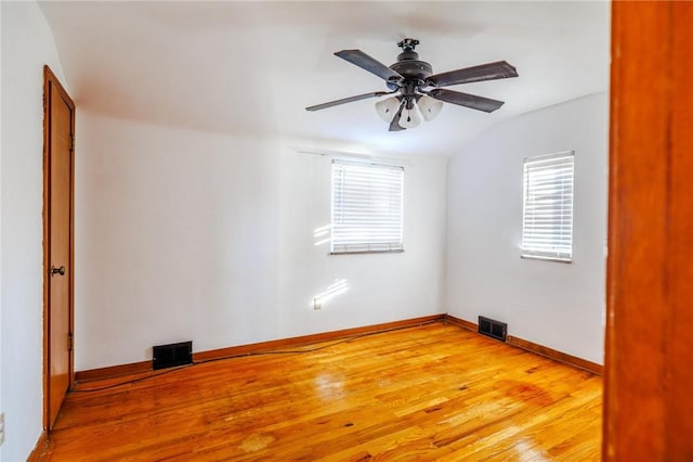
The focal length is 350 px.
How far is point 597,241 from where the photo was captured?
3.03 m

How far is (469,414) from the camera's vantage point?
2385mm

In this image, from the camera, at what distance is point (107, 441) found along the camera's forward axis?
6.81 ft

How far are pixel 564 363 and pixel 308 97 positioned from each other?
3.31 metres

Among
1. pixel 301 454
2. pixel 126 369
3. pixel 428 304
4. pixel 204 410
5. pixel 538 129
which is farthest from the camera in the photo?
pixel 428 304

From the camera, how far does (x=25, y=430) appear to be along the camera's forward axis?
68.9 inches

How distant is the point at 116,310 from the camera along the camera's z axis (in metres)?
2.91

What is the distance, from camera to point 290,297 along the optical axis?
365 centimetres

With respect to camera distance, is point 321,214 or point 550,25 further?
point 321,214

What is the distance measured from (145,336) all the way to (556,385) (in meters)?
3.40

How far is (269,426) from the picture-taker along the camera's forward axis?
2.24 metres

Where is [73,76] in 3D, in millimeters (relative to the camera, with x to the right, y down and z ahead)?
(-1889, -1066, 2451)

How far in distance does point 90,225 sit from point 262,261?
143cm

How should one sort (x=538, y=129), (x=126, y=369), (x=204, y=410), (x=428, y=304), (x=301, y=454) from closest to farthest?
(x=301, y=454), (x=204, y=410), (x=126, y=369), (x=538, y=129), (x=428, y=304)

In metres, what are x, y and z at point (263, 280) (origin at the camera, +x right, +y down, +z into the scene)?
(-0.82, 0.49, 3.50)

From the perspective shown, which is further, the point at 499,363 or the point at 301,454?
the point at 499,363

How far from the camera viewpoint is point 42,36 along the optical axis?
6.49 ft

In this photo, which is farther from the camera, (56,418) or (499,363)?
(499,363)

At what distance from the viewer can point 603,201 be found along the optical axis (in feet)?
10.1

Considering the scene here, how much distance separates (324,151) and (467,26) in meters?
1.93

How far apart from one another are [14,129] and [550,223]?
3.95 meters

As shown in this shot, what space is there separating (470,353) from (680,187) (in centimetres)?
352

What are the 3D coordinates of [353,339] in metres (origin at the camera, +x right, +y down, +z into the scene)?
(0.08, 1.19, 3.88)
